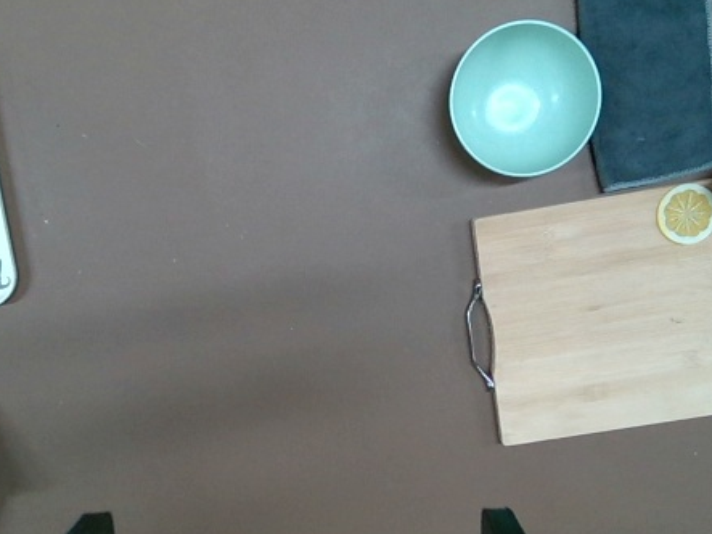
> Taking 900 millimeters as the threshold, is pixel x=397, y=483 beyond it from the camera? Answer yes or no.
No.
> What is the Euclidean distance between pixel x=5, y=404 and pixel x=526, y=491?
560 millimeters.
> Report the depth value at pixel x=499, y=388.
629 millimeters.
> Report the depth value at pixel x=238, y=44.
597 millimeters.
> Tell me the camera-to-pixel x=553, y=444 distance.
643 millimeters.
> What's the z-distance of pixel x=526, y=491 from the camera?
650 millimeters.
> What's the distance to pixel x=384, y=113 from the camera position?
606 millimeters.
